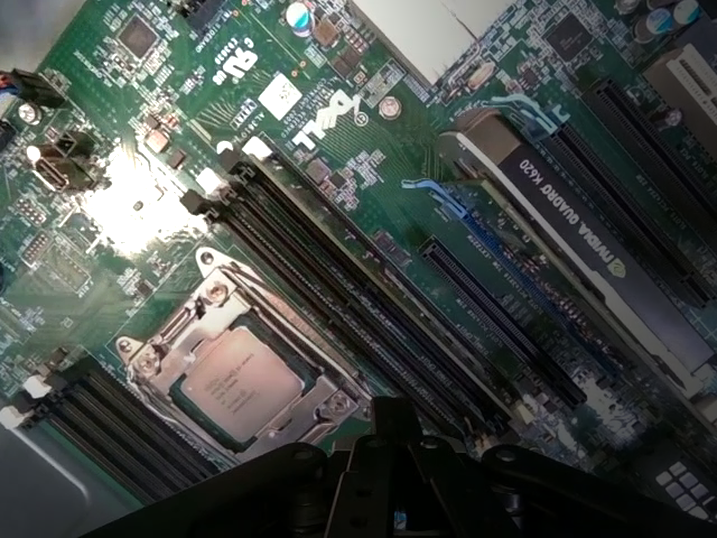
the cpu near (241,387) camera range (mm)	185
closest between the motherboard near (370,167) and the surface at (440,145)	surface at (440,145)
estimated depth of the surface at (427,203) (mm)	172
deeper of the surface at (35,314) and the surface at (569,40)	surface at (35,314)
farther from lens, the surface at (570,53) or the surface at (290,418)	surface at (290,418)
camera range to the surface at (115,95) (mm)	170
